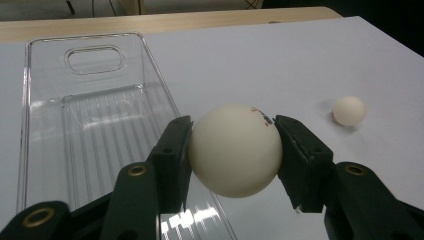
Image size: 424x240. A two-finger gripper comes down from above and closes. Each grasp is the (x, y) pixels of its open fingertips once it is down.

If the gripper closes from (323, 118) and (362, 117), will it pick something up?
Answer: Yes

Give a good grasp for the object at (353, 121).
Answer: [[313, 106], [372, 130]]

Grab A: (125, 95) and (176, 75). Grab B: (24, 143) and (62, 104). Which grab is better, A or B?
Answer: A

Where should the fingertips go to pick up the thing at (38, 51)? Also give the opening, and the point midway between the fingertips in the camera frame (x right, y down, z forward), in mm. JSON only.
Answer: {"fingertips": [[142, 96], [169, 90]], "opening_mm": 28, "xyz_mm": [-55, -26, 217]}

